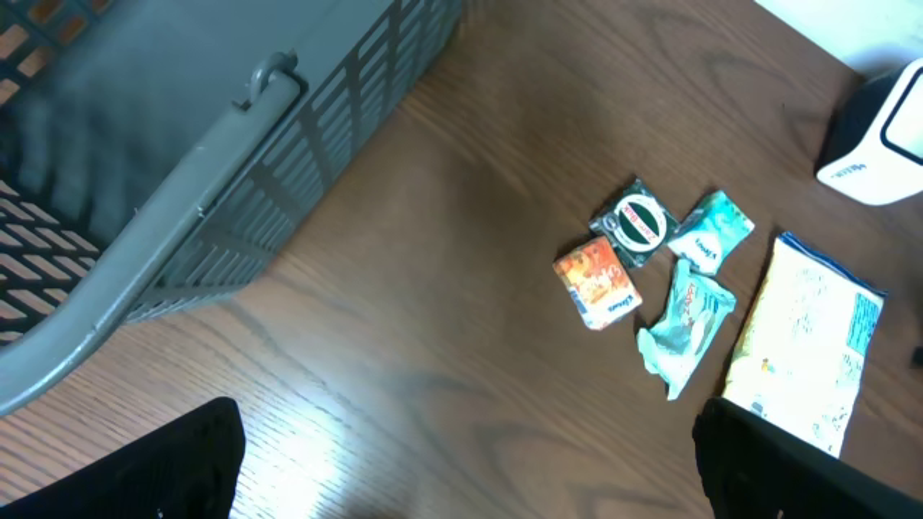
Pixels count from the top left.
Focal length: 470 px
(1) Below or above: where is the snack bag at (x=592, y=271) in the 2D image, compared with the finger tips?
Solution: above
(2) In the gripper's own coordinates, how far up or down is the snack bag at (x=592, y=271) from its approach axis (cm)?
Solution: 12.7 down
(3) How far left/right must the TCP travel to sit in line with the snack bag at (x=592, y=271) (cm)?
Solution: 11.7 right
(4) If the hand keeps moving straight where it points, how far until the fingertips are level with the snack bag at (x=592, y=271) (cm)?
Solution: 31.2
